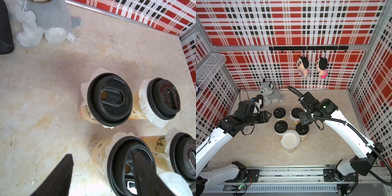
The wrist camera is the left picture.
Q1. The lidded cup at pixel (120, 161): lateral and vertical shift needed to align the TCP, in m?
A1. right by 0.026, down by 0.062

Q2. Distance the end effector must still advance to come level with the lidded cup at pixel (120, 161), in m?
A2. 0.041

